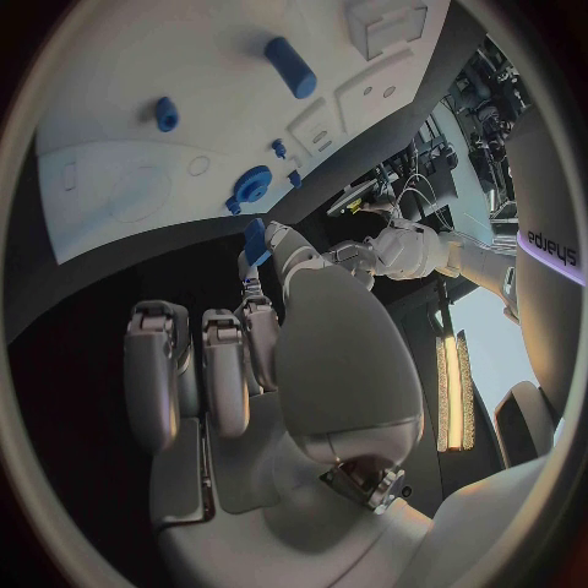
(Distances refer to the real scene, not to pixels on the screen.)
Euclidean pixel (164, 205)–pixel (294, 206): 412 millimeters
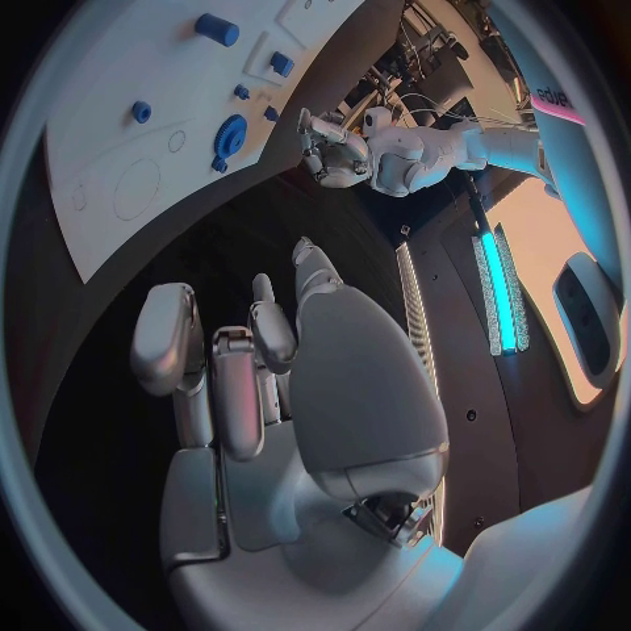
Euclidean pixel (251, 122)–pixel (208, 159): 96 millimeters
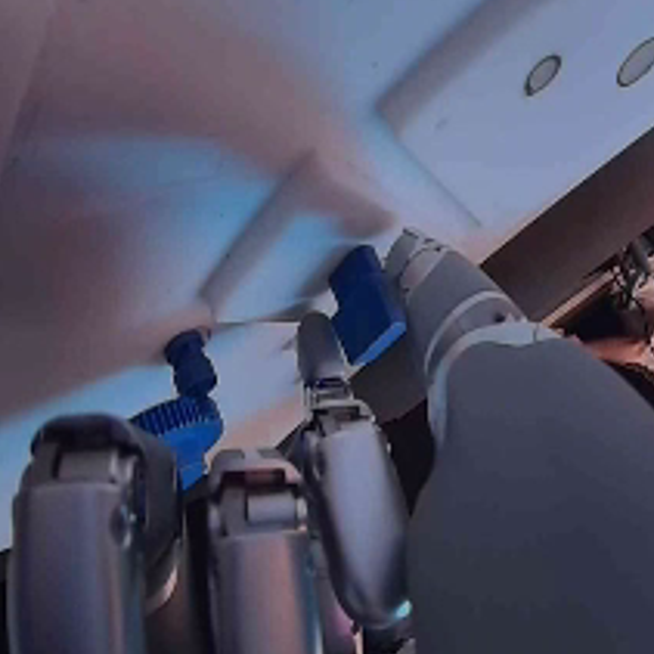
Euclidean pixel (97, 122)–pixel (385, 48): 58 millimeters
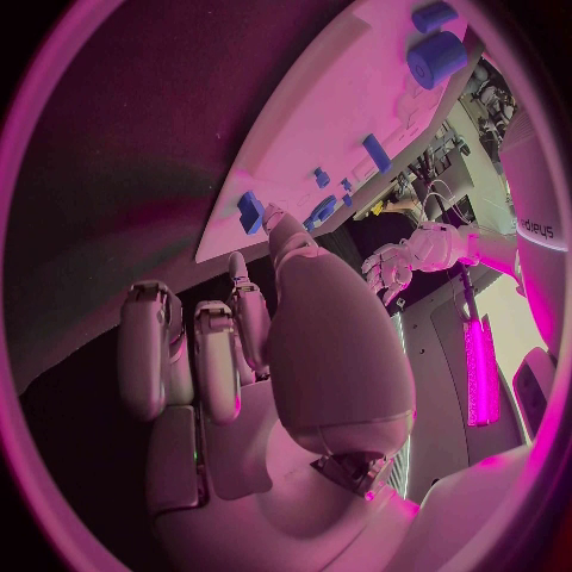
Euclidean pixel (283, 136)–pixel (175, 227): 99 millimeters
